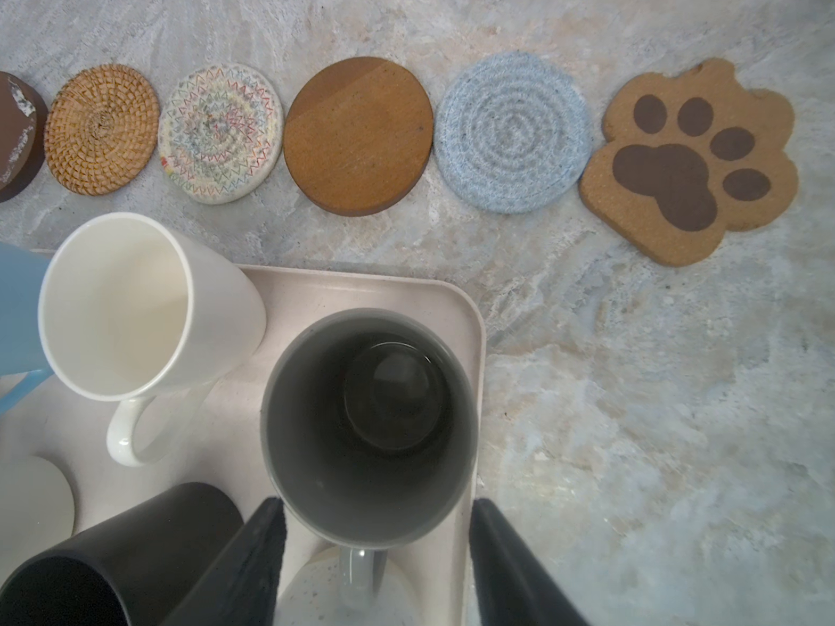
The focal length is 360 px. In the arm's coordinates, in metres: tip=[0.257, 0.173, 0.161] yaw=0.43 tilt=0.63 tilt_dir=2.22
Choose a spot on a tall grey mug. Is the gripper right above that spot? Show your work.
Tall grey mug: pixel (369, 410)
Where the gripper would land: (406, 429)
Offset right in the image ≈ -0.025 m
Offset up in the image ≈ 0.011 m
Image right, in the arm's axes = (cos(yaw), sin(yaw)) = (cos(0.43), sin(0.43)) = (0.909, 0.417)
Image up, in the arm's axes = (-sin(yaw), cos(yaw)) = (-0.417, 0.909)
Move = offset right × image right + offset up × image up = -0.025 × (0.909, 0.417) + 0.011 × (-0.417, 0.909) = (-0.027, 0.000) m
Goal = tip + move = (0.257, 0.173) + (-0.027, 0.000) = (0.230, 0.173) m
Length of the move = √((-0.027)² + 0.000²) = 0.027 m
Lined up (within 0.02 m)? 0.027 ≥ 0.02, so no
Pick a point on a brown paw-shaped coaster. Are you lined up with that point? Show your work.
Brown paw-shaped coaster: pixel (693, 173)
Where the gripper would land: (406, 429)
Offset right in the image ≈ 0.182 m
Offset up in the image ≈ 0.149 m
Image right, in the arm's axes = (cos(yaw), sin(yaw)) = (cos(0.43), sin(0.43)) = (0.909, 0.417)
Image up, in the arm's axes = (-sin(yaw), cos(yaw)) = (-0.417, 0.909)
Move = offset right × image right + offset up × image up = 0.182 × (0.909, 0.417) + 0.149 × (-0.417, 0.909) = (0.103, 0.211) m
Goal = tip + move = (0.257, 0.173) + (0.103, 0.211) = (0.360, 0.384) m
Length of the move = √(0.103² + 0.211²) = 0.235 m
Lined up (within 0.02 m)? 0.235 ≥ 0.02, so no
